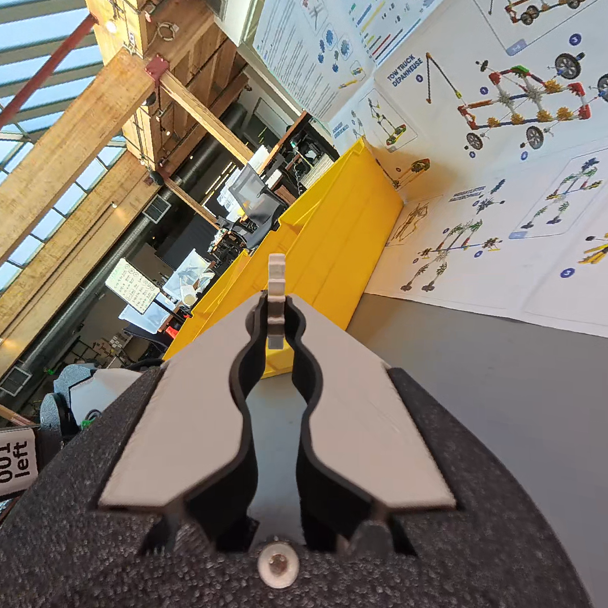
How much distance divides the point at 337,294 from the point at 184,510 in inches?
13.17

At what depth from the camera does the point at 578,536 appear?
12.9cm

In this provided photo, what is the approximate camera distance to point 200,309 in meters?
0.85

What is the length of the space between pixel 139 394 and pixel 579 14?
1.067 ft

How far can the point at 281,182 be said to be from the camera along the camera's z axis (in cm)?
451.7

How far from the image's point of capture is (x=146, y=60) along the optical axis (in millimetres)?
4997

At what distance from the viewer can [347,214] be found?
1.396ft

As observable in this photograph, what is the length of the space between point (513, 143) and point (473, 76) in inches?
2.60

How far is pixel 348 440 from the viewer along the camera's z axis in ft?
0.24

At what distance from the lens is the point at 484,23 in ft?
0.94

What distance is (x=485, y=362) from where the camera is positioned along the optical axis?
0.22 meters

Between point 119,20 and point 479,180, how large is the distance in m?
5.81

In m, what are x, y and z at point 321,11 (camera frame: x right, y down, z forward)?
(0.015, -0.284, 0.383)

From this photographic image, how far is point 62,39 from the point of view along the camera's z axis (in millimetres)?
4966

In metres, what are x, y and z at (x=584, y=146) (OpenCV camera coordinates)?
(0.199, -0.110, 0.285)

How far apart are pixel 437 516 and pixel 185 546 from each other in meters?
0.04

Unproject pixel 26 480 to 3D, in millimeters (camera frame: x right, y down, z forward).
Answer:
(-182, 116, 213)

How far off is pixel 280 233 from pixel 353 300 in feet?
0.88
